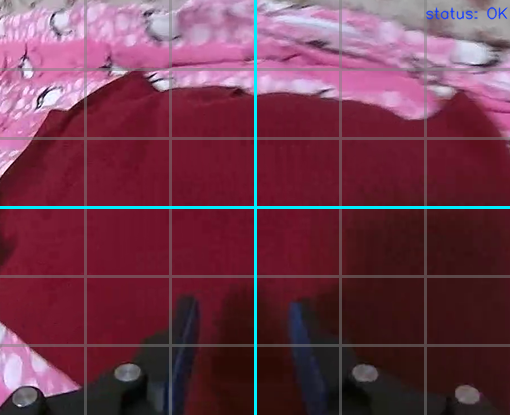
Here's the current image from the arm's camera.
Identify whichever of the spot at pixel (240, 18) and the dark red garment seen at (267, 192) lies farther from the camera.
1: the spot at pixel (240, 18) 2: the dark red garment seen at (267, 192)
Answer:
1
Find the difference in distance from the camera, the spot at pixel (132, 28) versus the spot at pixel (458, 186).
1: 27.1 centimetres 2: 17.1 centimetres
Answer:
2
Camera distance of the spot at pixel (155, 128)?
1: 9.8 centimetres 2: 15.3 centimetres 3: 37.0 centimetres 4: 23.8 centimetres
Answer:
4
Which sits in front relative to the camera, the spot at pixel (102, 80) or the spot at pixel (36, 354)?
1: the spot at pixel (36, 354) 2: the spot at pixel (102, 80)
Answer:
1
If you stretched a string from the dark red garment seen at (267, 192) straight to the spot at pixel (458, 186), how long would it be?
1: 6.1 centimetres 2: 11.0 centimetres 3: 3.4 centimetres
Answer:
2
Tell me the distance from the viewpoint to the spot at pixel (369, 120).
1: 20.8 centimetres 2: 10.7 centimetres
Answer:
1
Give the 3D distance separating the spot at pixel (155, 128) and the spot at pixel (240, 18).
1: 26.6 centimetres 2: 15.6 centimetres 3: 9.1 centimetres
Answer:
2
